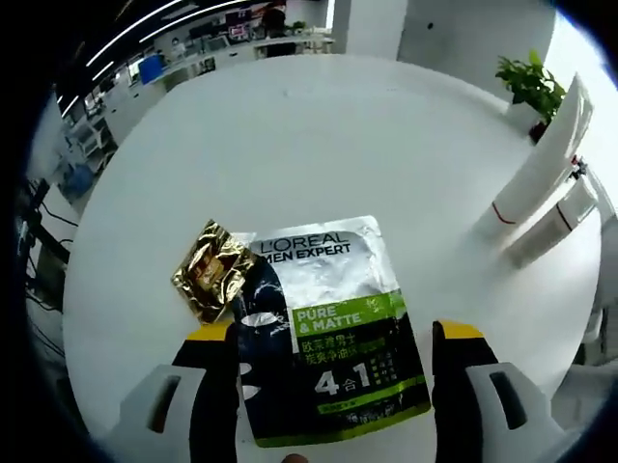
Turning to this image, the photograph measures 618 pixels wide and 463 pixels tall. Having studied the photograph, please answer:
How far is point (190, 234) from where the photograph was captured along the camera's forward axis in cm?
15.3

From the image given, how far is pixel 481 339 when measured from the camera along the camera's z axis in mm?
65

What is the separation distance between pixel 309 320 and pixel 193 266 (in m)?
0.101

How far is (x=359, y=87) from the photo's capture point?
1.140ft

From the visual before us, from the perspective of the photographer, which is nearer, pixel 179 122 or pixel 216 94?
pixel 179 122

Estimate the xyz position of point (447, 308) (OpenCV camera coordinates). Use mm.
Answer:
(91, 54, 133)

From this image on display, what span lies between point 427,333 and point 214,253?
0.169 meters

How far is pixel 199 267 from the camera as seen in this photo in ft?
0.442

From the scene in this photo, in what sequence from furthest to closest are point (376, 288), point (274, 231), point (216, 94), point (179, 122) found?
point (216, 94) > point (179, 122) > point (274, 231) > point (376, 288)

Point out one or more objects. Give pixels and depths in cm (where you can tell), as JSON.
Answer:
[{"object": "white round table", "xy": [319, 135], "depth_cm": 23.0}, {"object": "small gold sachet", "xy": [210, 280], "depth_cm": 13.0}, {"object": "white tube", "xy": [536, 159]}, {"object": "bottle", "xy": [560, 217]}]

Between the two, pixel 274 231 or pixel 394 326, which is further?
pixel 274 231

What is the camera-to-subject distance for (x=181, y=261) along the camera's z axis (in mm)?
139

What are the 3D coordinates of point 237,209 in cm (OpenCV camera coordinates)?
(-8.2, -2.5, 16.8)

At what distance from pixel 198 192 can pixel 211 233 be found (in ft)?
0.215

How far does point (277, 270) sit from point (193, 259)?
0.073 metres

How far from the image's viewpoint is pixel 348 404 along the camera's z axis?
96 millimetres

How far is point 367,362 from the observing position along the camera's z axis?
4.35 inches

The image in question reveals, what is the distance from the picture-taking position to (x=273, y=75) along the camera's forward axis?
0.393 meters
